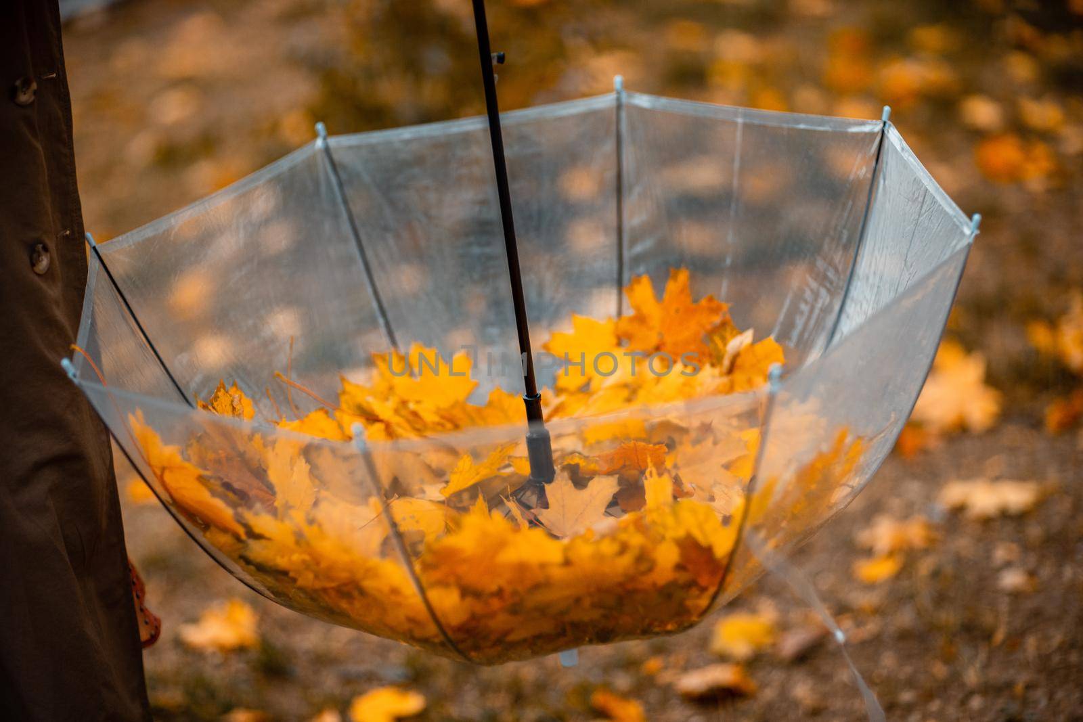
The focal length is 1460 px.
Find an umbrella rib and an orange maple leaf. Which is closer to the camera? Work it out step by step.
Umbrella rib: pixel (752, 478), depth ≈ 118.8 cm
Orange maple leaf: pixel (669, 317), depth ≈ 159.7 cm
Comparison: 118.8 < 159.7
Answer: umbrella rib
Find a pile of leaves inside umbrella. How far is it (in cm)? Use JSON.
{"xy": [470, 503], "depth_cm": 118.7}
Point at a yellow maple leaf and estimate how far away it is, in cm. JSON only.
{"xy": [182, 480], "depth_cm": 122.9}
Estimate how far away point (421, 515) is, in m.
1.18
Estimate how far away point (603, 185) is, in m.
1.71
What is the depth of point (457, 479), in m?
1.17
